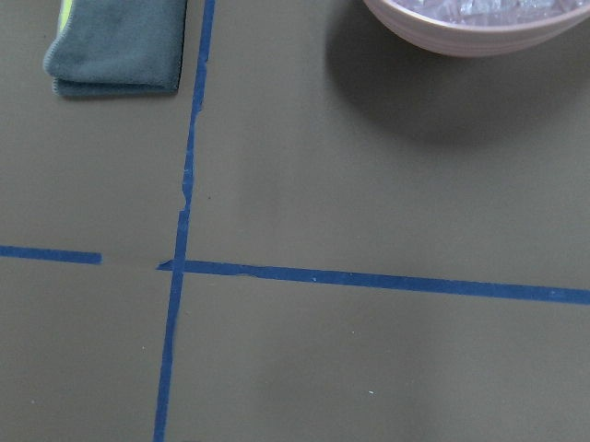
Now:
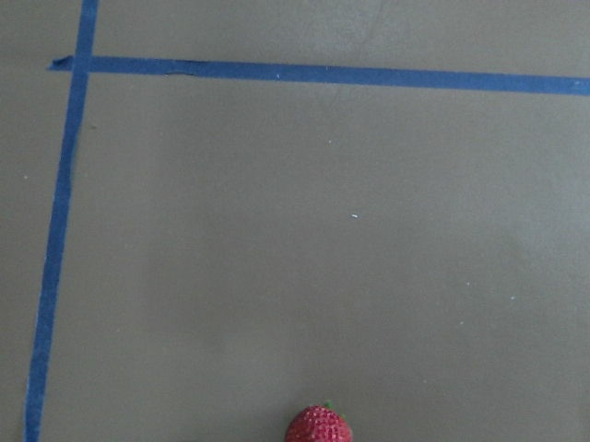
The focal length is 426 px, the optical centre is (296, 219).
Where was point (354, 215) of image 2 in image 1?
[372, 392]
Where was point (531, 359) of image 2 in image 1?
out of view
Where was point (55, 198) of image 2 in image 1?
[162, 364]
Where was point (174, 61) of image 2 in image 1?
[241, 265]
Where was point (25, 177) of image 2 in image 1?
[142, 347]
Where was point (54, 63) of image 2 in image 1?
[160, 265]
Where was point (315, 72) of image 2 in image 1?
[342, 276]
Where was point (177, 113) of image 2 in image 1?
[243, 305]
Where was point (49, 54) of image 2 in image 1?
[156, 258]
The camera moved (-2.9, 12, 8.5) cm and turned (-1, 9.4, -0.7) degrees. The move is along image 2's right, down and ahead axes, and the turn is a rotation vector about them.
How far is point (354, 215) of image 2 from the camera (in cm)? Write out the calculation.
Same point in image 1: (372, 392)
Lens distortion: small
Corrected for the turn = (372, 392) rotated by (1, -9.4, 0.7) degrees = (299, 381)
Parallax in y = 381 - 215 = 166 px
Pixels from centre = 381 - 219 = 162 px
Depth = (focal length * move down - pixels from centre * move ahead) / parallax = (426 * 12 - 162 * 8.5) / 166 = (5112 - 1377) / 166 = 3735 / 166 = 22.5 cm
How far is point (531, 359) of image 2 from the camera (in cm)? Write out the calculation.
Same point in image 1: out of view, so can't triangulate
Depth: about 21.9 cm
